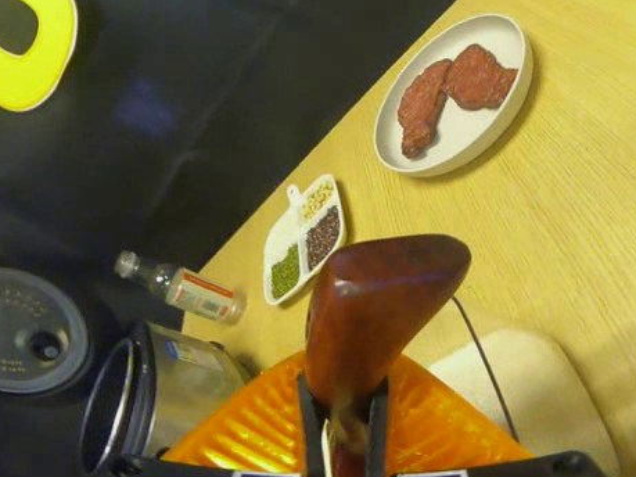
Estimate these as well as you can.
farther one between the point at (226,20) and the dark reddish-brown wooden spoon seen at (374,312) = point at (226,20)
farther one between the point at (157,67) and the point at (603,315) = point at (157,67)
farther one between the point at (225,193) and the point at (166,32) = point at (225,193)
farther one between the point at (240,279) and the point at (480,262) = point at (240,279)
